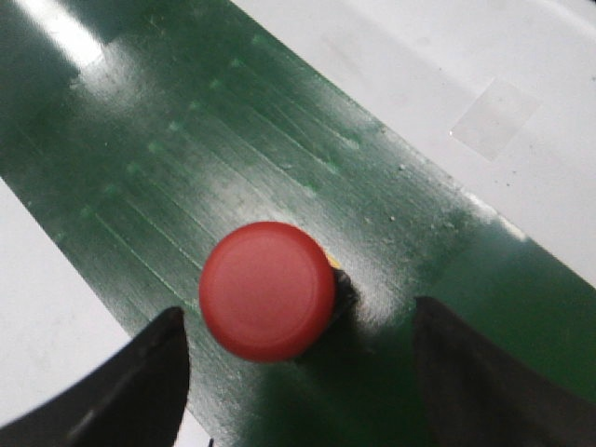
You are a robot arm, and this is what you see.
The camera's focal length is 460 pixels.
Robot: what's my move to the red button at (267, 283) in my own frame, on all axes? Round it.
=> left 1cm; up 1cm; forward 2cm
